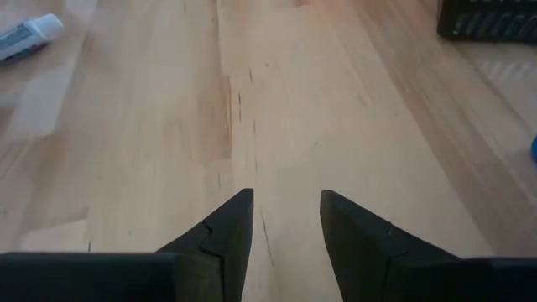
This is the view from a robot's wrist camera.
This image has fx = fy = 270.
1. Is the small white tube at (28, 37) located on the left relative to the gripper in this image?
yes
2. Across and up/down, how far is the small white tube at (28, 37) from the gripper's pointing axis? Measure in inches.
left: 9.5 in; up: 2.7 in
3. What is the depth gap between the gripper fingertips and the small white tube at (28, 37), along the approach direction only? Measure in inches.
7.4 in
